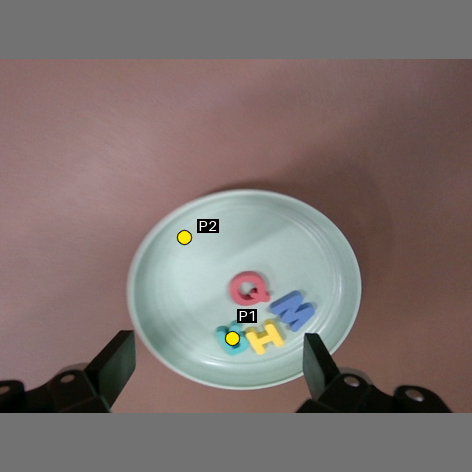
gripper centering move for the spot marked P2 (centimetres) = left by 3.7 and up by 5.6
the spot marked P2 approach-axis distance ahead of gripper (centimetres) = 8.9
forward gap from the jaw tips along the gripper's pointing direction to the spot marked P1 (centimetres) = 11.3
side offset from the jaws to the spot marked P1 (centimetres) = right by 0.5
